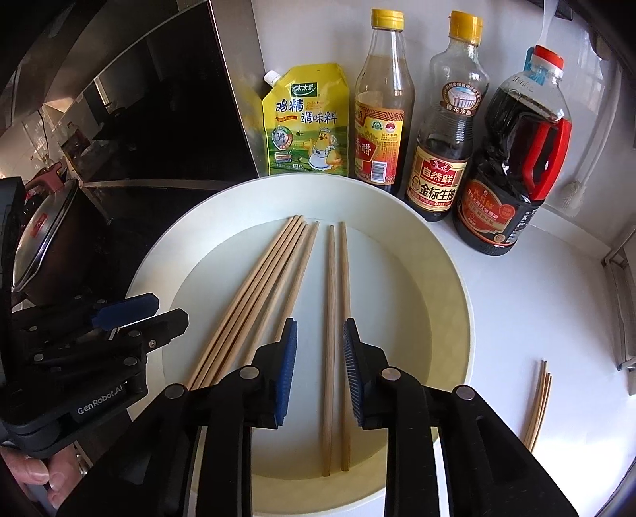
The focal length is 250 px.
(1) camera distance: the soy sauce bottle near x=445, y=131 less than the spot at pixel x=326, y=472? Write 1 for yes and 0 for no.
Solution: 0
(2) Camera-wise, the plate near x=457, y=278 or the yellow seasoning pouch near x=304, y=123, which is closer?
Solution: That would be the plate.
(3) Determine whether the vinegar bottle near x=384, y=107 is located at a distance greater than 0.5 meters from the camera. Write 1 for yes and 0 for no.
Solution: 0
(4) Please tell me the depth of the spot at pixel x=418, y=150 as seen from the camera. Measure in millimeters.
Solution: 228 millimeters or so.
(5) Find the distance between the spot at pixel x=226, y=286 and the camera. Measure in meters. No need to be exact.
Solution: Approximately 0.24 meters.
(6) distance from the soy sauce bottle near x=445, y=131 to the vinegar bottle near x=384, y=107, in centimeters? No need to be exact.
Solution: About 7 centimeters apart.
